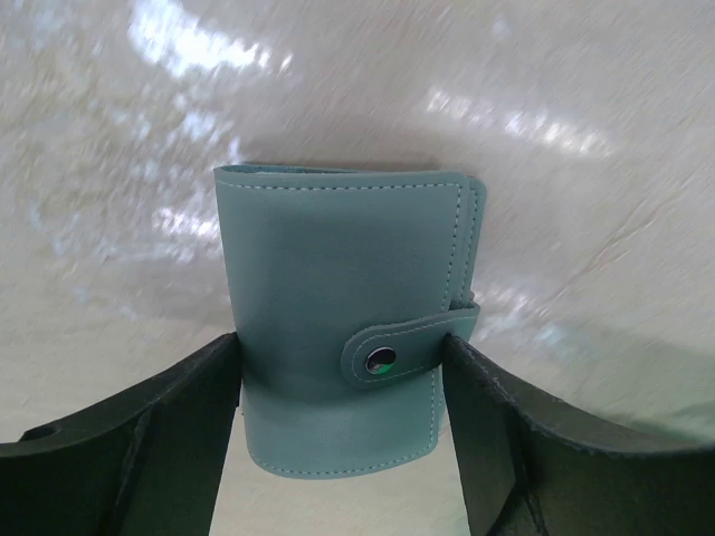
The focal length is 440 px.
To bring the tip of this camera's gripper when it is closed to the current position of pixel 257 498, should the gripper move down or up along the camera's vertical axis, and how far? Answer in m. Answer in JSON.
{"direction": "down", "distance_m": 0.080}

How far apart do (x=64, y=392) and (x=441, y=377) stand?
0.151 metres

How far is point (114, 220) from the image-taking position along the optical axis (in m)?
0.143

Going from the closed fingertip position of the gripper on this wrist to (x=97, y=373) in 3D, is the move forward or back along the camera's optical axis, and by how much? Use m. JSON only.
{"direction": "forward", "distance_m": 0.022}

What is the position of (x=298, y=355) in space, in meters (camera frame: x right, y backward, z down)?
(-0.020, -0.130, 0.025)

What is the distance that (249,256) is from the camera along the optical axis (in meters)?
0.122

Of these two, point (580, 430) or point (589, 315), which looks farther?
point (589, 315)

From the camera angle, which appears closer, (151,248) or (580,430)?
(580,430)

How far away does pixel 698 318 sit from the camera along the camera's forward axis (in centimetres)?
15.3

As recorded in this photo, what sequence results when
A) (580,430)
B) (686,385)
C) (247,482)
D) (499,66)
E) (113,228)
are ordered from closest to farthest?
(580,430), (499,66), (113,228), (686,385), (247,482)

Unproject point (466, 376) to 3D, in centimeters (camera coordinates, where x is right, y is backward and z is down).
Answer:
(2.6, -11.2, 2.7)

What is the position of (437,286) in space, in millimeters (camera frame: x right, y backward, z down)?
(22, -133, 5)

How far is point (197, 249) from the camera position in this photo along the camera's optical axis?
0.482 ft

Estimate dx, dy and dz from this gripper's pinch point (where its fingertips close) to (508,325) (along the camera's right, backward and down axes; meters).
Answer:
(0.060, -0.008, -0.005)

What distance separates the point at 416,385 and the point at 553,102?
98mm

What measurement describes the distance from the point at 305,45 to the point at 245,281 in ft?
0.225

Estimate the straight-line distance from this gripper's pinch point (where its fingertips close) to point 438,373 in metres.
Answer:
0.035

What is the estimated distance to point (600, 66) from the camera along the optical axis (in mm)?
120

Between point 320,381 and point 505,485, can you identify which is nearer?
point 505,485

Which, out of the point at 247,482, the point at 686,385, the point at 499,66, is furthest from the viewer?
the point at 247,482

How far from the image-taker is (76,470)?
5.9cm

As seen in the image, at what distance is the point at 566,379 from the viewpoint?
0.165 meters

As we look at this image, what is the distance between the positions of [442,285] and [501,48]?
69mm

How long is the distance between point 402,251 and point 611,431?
0.226 feet

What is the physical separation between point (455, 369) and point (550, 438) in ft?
0.194

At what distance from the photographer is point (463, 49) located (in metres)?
0.119

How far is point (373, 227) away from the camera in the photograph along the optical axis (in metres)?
0.119
